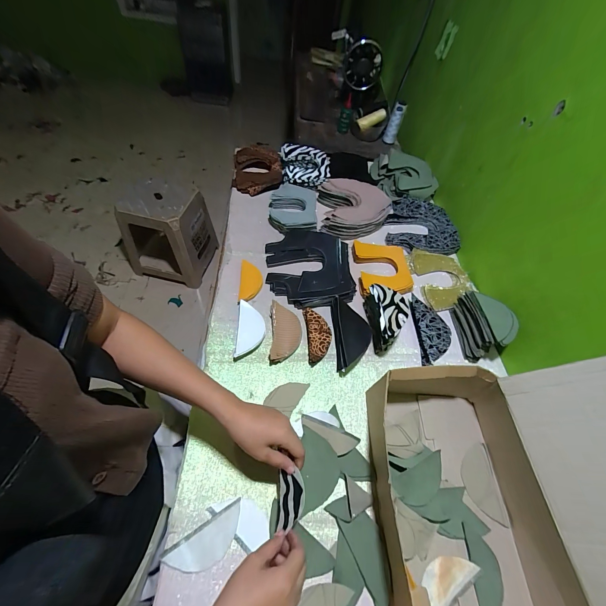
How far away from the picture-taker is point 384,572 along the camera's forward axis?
0.373 metres

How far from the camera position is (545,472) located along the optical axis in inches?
14.47

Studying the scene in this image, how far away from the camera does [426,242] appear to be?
709 millimetres

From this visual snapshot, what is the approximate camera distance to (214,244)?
1.498 meters

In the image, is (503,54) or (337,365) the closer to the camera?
(337,365)

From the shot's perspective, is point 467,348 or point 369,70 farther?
point 369,70

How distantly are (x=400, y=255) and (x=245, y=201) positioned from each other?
0.436m

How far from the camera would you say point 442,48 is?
798 millimetres

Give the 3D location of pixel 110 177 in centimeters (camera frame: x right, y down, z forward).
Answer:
(-122.4, -80.0, 180.6)

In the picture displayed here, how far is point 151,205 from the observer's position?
3.986ft

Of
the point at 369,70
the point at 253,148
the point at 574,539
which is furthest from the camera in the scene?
the point at 369,70

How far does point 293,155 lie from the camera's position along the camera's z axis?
816 mm

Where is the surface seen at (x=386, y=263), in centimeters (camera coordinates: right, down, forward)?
(20.3, -9.6, 68.3)

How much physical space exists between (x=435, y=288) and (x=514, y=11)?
22.54 inches

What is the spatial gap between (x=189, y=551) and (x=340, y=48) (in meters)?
1.612

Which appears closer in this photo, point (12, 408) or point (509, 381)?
point (12, 408)

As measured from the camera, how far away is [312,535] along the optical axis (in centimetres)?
39.7

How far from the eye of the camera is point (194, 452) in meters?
0.438

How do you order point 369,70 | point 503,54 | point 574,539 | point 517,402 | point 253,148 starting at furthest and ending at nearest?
point 369,70
point 253,148
point 503,54
point 517,402
point 574,539

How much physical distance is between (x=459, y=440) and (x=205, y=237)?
1.251 metres

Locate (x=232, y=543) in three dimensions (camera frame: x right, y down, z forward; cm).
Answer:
(-9.6, 32.5, 38.4)

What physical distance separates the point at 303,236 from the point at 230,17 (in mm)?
2397

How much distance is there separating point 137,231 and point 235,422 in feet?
4.823
